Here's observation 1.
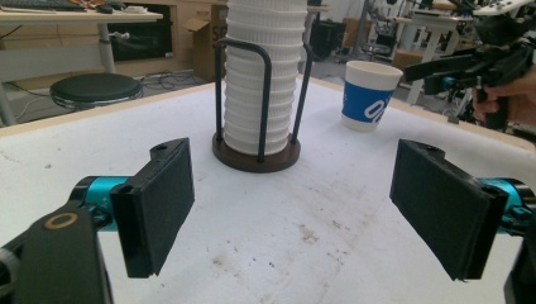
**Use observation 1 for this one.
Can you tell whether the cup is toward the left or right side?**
right

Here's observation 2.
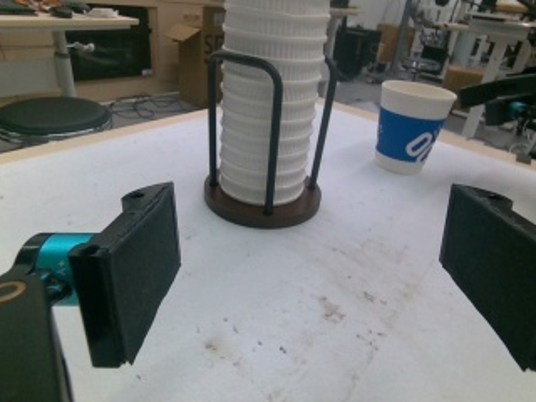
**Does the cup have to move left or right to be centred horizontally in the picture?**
left

